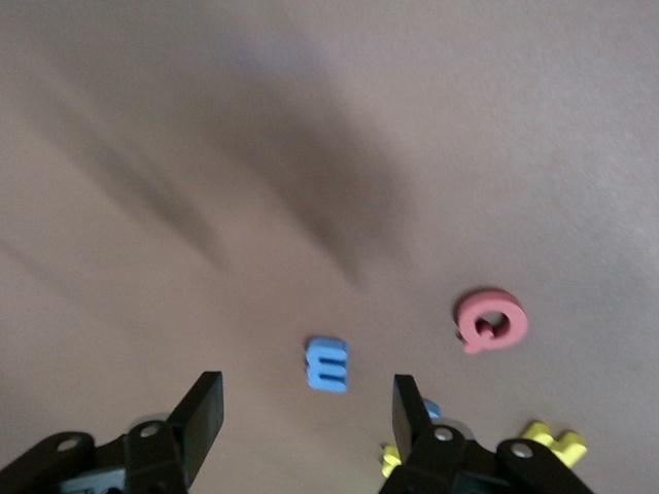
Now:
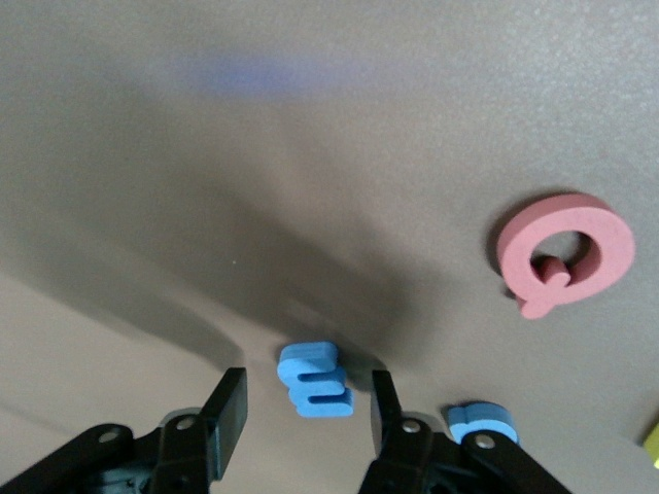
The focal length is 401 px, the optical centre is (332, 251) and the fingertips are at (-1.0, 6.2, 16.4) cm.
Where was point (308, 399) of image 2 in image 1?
[319, 375]
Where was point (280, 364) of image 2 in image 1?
[308, 348]
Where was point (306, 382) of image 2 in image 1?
[322, 363]
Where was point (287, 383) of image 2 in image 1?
[309, 361]
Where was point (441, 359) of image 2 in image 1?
[410, 367]
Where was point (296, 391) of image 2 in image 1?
[312, 368]
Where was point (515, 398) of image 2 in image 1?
[448, 401]
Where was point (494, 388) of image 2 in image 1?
[438, 392]
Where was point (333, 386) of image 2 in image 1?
[339, 370]
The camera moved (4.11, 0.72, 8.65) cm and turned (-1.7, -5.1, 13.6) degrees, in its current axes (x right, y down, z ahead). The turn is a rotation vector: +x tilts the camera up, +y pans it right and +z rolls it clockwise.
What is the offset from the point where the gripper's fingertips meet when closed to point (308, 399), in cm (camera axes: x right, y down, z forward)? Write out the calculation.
Match in image 1: (319, 375)
Lens distortion: small
With the camera's turn undone = (319, 375) rotated by (1.7, 5.1, -13.6) degrees = (382, 358)
Disparity in x = 382 - 308 = 74 px
Pixels from centre = 382 - 332 = 50 px
Depth = (focal length · move right - pixels from centre · move ahead) / disparity = (401 · 4.11 - 50 · 8.65) / 74 = (1648.11 - 432.5) / 74 = 1215.61 / 74 = 16.4 cm
Right of the camera = (x - centre x) · depth / focal length = (308 - 332) · 16.4 / 401 = -1.0 cm
Down from the camera = (y - centre y) · depth / focal length = (399 - 251) · 16.4 / 401 = 6.1 cm
Offset = (right, down, depth) - fingertips = (-1.0, 6.1, 16.4) - (-1.0, 6.2, 16.4) = (0.0, -0.1, 0.0) cm
Would the fingertips close on that exact spot? yes
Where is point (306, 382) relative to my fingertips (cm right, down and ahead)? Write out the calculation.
Match in image 1: (322, 363)
Lens distortion: small
With the camera's turn undone = (322, 363) rotated by (1.7, 5.1, -13.6) degrees = (383, 346)
Disparity in x = 383 - 306 = 77 px
Pixels from centre = 383 - 332 = 51 px
Depth = (focal length · move right - pixels from centre · move ahead) / disparity = (401 · 4.11 - 51 · 8.65) / 77 = (1648.11 - 441.15) / 77 = 1206.96 / 77 = 15.7 cm
Right of the camera = (x - centre x) · depth / focal length = (306 - 332) · 15.7 / 401 = -1.0 cm
Down from the camera = (y - centre y) · depth / focal length = (382 - 251) · 15.7 / 401 = 5.1 cm
Offset = (right, down, depth) - fingertips = (-1.0, 5.1, 15.7) - (-1.0, 6.2, 16.4) = (0.0, -1.1, -0.7) cm
Would the fingertips close on that exact spot? maybe
